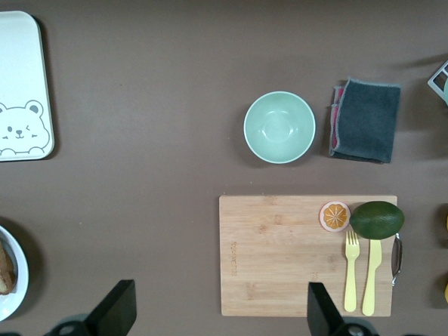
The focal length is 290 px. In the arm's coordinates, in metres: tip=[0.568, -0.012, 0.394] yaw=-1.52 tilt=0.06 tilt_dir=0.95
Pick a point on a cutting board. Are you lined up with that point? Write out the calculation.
Cutting board: at (302, 256)
Where the gripper would land: (245, 198)
Error right in the picture ≈ 0.107 m
Error up in the picture ≈ -0.113 m
Picture right, in the arm's axes = (cos(yaw), sin(yaw)) = (cos(-1.52), sin(-1.52)) = (0.051, -0.999)
Picture up, in the arm's axes = (-sin(yaw), cos(yaw)) = (0.999, 0.051)
Move = error right × picture right + error up × picture up = 0.107 × (0.051, -0.999) + (-0.113) × (0.999, 0.051) = (-0.107, -0.113) m
Target = tip + move = (0.568, -0.012) + (-0.107, -0.113) = (0.461, -0.125) m
Distance to move = √((-0.107)² + (-0.113)²) = 0.156 m
Lined up (within 0.02 m)? 0.156 ≥ 0.02, so no
